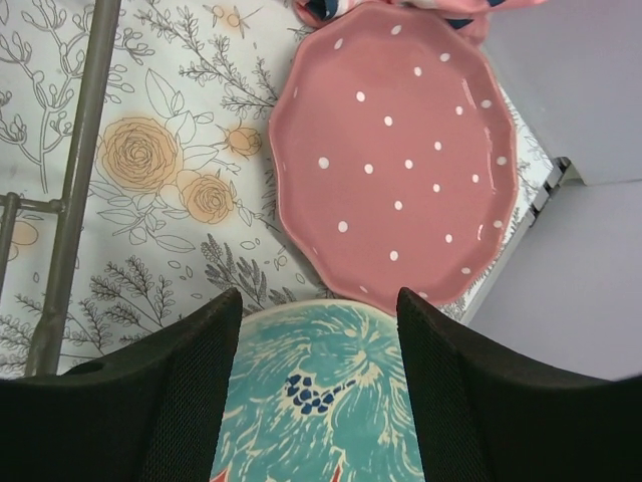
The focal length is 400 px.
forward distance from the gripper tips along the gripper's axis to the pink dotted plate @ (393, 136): 14.2 cm
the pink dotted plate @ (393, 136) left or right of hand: right
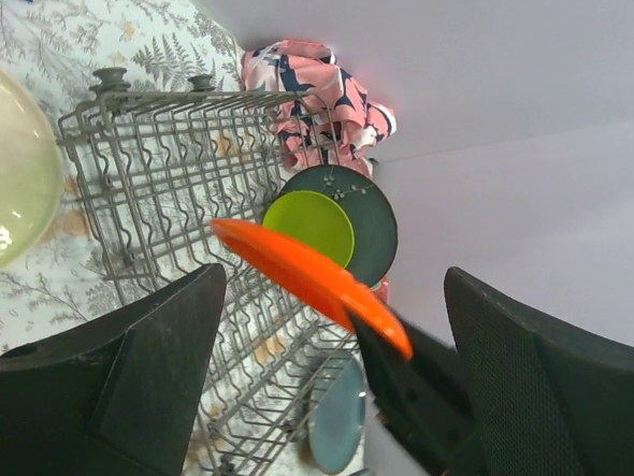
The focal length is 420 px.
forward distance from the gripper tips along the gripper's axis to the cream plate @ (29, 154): 21.3 cm
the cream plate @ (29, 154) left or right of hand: left
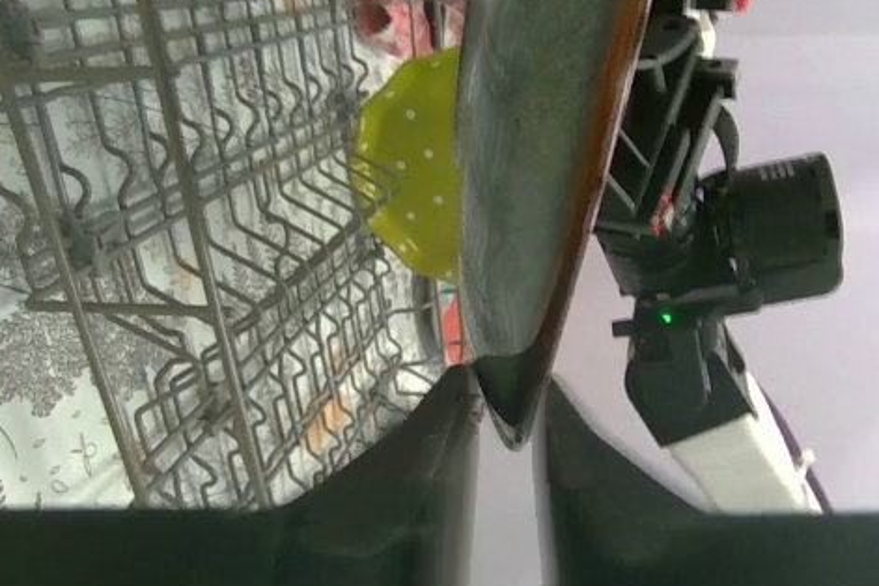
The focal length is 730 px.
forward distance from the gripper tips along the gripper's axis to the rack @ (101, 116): 18.2 cm
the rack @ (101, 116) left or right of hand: left
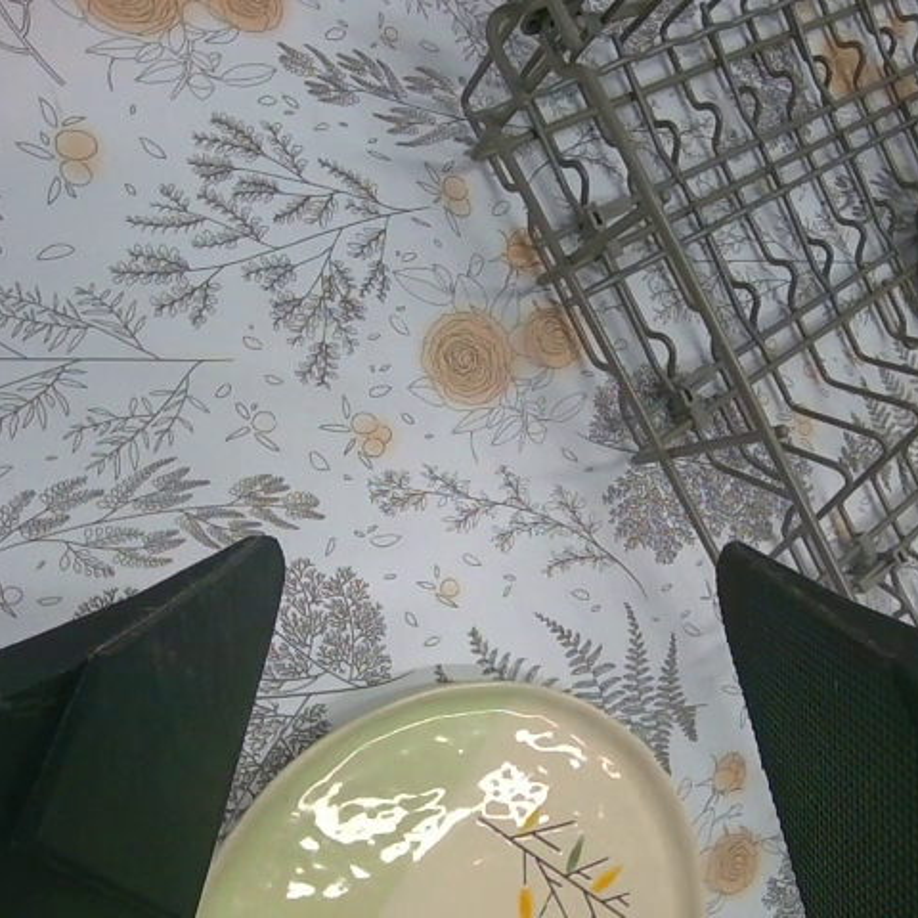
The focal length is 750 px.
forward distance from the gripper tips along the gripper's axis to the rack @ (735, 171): 26.6 cm
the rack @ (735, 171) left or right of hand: right
